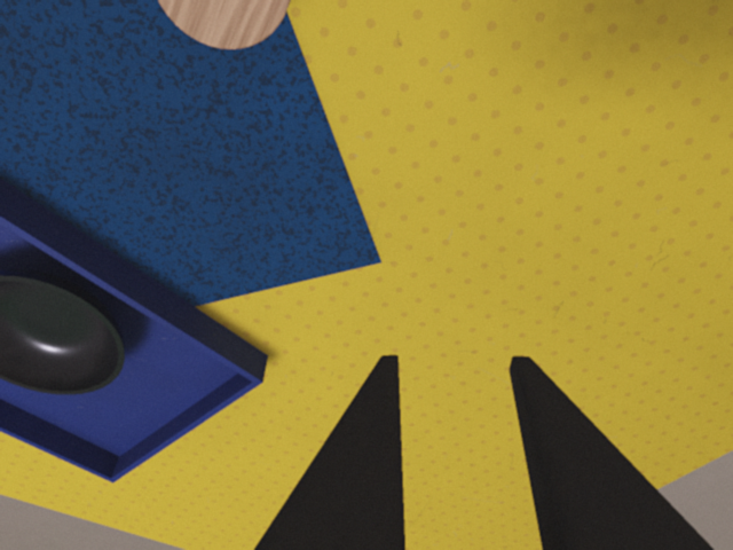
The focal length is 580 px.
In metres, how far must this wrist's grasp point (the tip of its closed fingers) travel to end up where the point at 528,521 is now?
0.372

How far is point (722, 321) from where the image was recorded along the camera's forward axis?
0.988 feet

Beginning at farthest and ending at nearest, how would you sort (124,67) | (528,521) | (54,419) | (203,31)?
(528,521)
(54,419)
(124,67)
(203,31)

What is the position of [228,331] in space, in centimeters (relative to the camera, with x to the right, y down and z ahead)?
(-7.3, 3.0, 30.8)

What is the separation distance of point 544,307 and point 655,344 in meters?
0.069

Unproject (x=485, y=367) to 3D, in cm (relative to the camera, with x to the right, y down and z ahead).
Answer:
(6.6, 5.1, 32.6)

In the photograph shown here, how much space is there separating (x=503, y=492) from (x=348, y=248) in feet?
0.779

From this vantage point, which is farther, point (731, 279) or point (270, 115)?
point (731, 279)

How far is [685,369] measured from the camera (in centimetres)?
32.5

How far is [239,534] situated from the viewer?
0.455 metres

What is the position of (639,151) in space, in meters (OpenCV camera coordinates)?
(0.112, -0.051, 0.241)

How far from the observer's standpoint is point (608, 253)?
0.274 meters

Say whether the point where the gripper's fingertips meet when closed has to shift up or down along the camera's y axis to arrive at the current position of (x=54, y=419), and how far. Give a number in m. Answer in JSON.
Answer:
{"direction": "down", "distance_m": 0.071}

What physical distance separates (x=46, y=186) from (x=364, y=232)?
0.461 ft

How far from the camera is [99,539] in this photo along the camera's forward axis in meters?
2.303

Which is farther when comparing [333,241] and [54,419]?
[54,419]

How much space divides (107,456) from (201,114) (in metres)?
0.251

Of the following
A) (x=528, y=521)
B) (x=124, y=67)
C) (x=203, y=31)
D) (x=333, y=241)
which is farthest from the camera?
(x=528, y=521)

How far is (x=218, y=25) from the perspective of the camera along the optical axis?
175 millimetres

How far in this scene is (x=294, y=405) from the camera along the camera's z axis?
35.1cm

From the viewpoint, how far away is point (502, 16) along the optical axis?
208 millimetres

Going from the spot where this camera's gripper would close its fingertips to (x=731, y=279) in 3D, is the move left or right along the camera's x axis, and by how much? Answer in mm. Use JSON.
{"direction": "right", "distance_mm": 159}

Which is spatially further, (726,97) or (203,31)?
(726,97)

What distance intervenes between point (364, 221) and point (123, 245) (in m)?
0.115

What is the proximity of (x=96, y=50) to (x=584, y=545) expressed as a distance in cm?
22.3

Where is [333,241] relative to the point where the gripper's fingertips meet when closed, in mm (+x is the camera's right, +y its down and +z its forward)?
(-33, -34, 152)

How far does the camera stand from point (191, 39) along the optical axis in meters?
0.214
